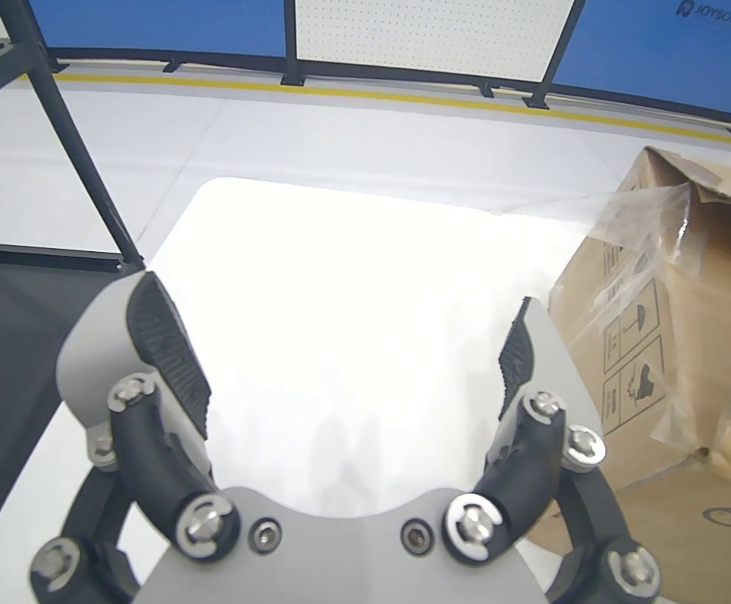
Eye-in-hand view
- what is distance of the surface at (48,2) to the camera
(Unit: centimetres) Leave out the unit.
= 158.0
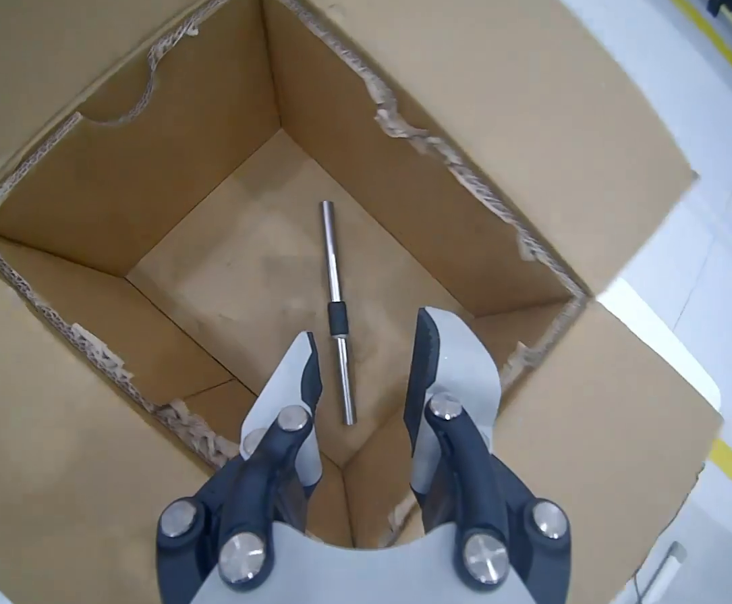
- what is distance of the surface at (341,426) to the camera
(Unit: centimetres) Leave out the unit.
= 33.3
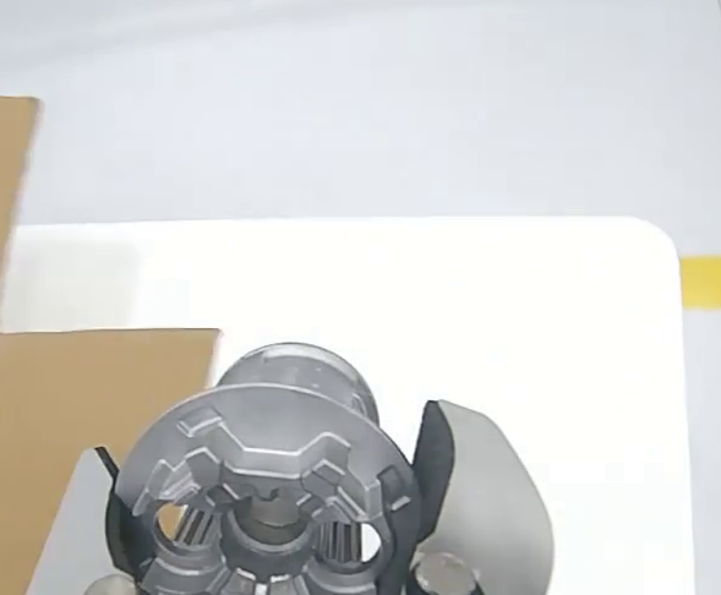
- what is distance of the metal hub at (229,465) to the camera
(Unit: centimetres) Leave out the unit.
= 10.2
